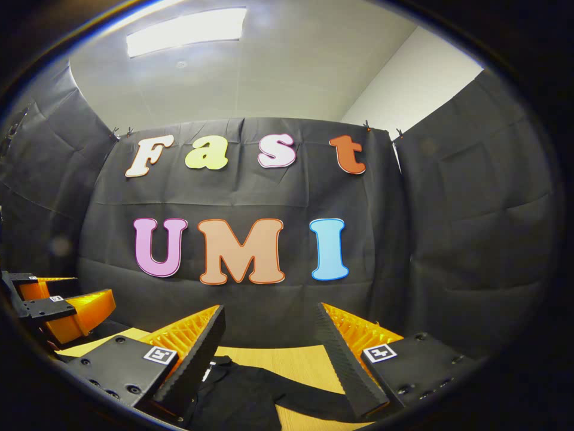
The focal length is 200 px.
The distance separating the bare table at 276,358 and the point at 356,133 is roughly 57.8 inches.
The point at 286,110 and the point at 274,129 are 58.6 inches apart.
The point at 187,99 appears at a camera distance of 64.8 inches.
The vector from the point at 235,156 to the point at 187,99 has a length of 62.2 inches.
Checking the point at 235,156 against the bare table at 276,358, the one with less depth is the bare table at 276,358.
